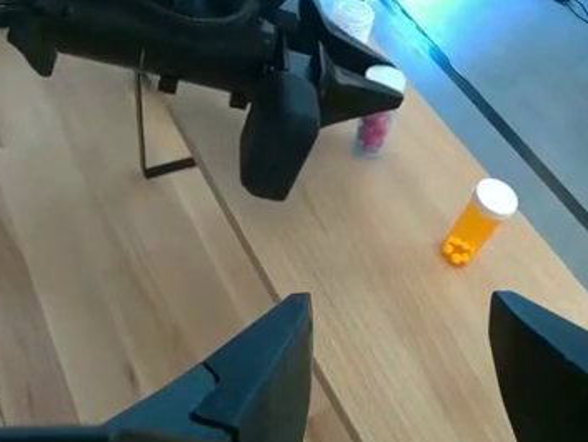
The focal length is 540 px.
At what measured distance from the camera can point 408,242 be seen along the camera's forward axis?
35.2 cm

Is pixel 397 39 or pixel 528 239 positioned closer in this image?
pixel 528 239

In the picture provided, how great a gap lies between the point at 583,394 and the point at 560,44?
292.9cm

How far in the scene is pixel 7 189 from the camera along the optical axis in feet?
1.637

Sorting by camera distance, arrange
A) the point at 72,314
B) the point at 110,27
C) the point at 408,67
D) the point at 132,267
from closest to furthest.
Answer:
the point at 110,27 < the point at 72,314 < the point at 132,267 < the point at 408,67

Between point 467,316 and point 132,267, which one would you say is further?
point 132,267

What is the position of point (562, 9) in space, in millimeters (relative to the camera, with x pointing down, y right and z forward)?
(-1152, 1454, 2766)

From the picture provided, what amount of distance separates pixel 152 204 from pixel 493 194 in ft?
1.055

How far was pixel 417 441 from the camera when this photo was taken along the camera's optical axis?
0.274 metres

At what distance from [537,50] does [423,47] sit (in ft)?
2.051

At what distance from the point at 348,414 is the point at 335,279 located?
8.1 centimetres

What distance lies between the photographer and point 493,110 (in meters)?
2.124

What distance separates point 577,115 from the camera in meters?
2.208

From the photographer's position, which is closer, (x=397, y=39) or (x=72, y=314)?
(x=72, y=314)

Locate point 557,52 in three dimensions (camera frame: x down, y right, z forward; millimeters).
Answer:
(-822, 1281, 2489)

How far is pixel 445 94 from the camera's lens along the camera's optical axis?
213.6 centimetres

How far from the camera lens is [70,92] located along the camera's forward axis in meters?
0.580

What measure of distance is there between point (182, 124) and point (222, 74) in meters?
0.063

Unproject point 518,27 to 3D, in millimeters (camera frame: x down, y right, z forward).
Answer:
(-963, 1118, 2563)

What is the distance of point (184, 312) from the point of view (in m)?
0.458

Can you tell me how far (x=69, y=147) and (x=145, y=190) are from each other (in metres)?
0.086

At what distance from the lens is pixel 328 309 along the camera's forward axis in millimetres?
313

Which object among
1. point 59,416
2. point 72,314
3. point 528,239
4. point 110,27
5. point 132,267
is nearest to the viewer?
point 110,27
